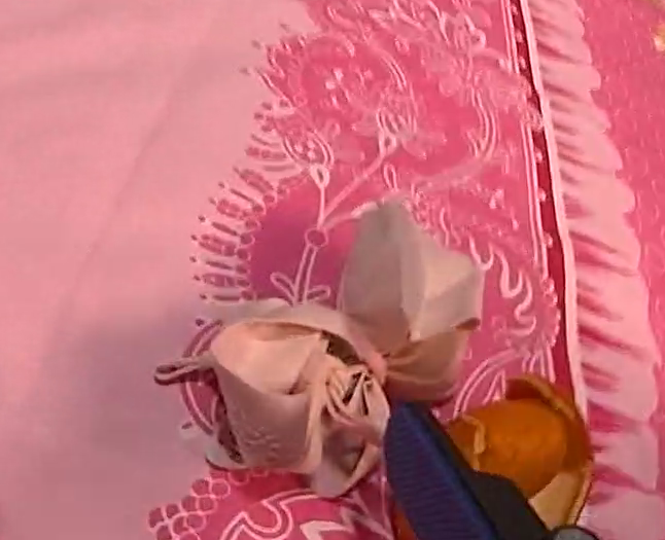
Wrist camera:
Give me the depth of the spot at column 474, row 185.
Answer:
9.7 inches
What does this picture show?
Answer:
A crumpled pale pink piece of soft material lies on a pink patterned fabric, with a dark blue gripper part touching it.
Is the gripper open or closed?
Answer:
It can't be told clearly from this view.
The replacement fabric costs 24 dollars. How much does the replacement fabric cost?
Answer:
24 dollars
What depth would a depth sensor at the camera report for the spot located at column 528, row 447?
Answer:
6.1 inches
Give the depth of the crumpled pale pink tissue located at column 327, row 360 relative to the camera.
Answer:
5.8 inches
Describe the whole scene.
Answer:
A pink fabric with a plain light area and a darker, ornate floral border fills the view. A crumpled, pale pink piece of soft material rests on the border. A dark blue gripper part reaches it from the bottom edge, next to a curved orange item.
